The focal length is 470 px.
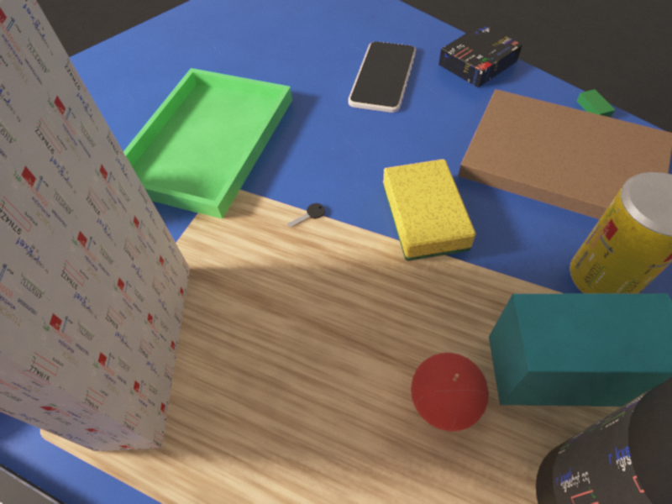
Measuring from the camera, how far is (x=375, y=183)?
21.92 inches

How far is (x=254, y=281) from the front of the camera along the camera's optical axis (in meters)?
0.487

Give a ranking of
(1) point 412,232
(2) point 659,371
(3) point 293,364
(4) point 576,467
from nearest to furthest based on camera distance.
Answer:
1. (4) point 576,467
2. (2) point 659,371
3. (3) point 293,364
4. (1) point 412,232

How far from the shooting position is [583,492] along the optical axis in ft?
0.952

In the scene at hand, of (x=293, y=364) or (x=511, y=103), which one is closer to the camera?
(x=293, y=364)

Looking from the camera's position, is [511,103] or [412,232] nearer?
[412,232]

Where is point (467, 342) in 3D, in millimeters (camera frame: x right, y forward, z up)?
(123, 440, -85)

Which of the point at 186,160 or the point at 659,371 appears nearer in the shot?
the point at 659,371

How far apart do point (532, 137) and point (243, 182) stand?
1.146 ft

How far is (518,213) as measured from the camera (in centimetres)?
52.3

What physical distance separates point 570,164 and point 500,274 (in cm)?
16.5

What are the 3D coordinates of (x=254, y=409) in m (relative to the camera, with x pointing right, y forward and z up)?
(-0.072, 0.415, -0.139)

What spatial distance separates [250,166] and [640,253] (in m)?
0.413

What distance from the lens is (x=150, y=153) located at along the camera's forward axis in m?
0.595

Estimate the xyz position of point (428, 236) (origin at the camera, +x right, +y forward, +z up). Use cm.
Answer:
(9.3, 47.3, 1.6)

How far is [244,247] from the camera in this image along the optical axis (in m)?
0.512

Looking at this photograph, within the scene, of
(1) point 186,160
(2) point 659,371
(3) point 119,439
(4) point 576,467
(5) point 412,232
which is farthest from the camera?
(1) point 186,160

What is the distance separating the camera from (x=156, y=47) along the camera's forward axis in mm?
732

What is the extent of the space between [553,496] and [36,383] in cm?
34.4

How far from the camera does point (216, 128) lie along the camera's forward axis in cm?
61.6

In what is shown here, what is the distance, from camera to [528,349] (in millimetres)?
344

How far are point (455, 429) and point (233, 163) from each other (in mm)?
393

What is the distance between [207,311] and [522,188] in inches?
14.45
